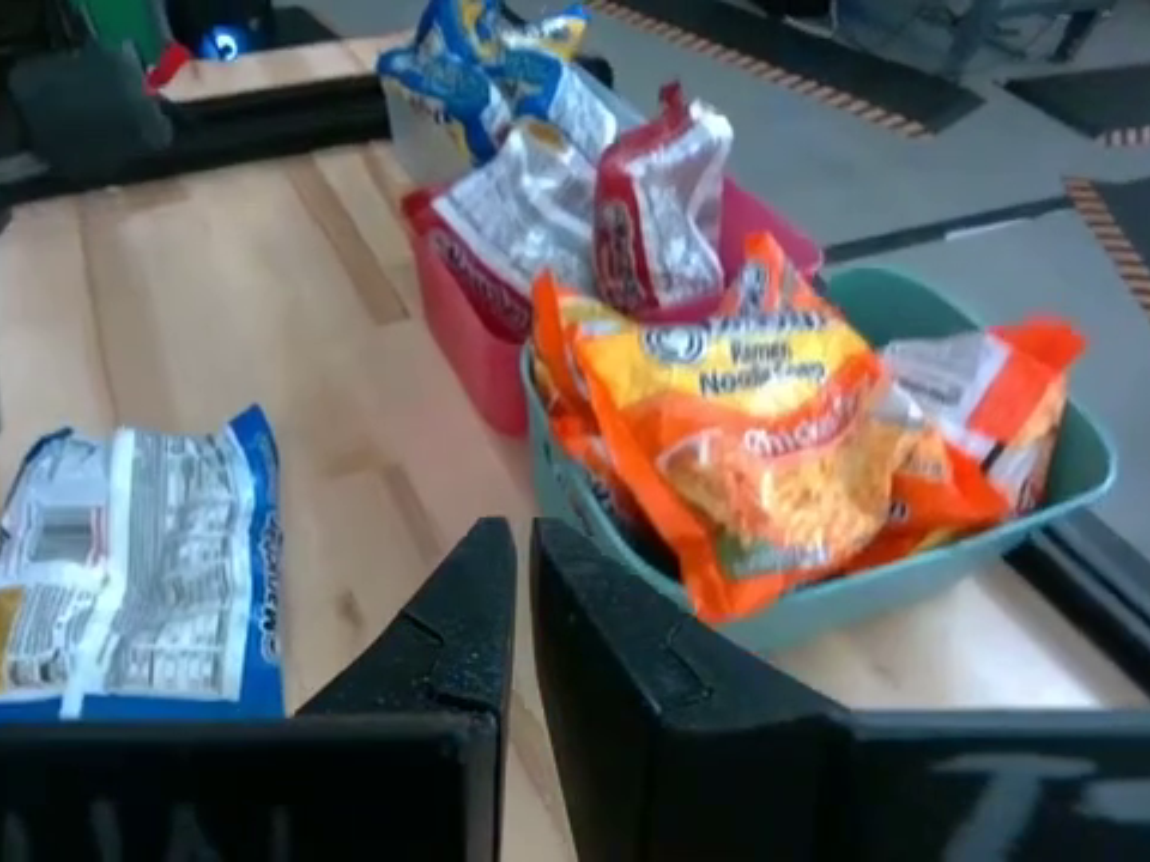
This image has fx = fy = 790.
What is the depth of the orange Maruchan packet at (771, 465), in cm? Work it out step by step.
Real size ~ 9.5 cm
Edges: (701, 325), (826, 573)
Size in the image = sqrt((826 - 701)**2 + (573 - 325)**2) = 278 px
Distance from the camera = focal length * real size / size in the image = 790 * 9.5 / 278 = 27.0 cm
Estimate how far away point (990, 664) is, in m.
0.314
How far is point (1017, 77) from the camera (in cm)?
285.3
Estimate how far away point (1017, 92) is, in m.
2.767
